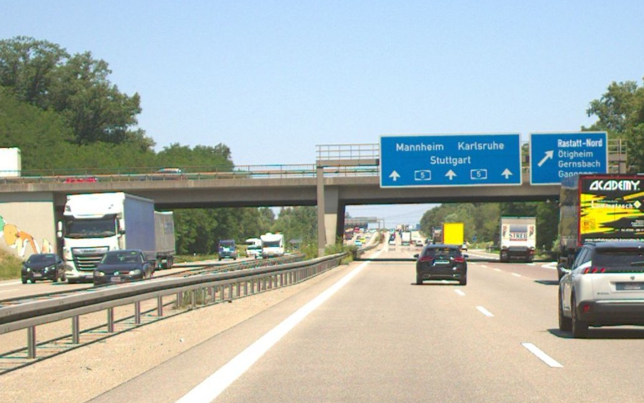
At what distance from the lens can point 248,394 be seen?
21954mm

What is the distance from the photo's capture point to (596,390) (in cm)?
2233

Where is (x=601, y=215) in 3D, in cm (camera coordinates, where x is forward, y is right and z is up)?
(7438, 968, -46)

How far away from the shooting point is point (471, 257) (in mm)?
73342

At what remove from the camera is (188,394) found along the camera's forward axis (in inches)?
863

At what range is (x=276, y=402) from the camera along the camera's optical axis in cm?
2086

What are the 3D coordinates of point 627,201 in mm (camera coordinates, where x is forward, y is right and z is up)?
(74713, 10647, 24)

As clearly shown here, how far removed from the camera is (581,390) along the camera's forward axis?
22324mm

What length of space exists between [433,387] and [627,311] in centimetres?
979

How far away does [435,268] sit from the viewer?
73456 millimetres

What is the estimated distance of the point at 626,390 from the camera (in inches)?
878

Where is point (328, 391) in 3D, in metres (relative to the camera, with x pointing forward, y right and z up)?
(22.18, 0.07, -1.94)

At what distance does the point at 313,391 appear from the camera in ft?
72.5
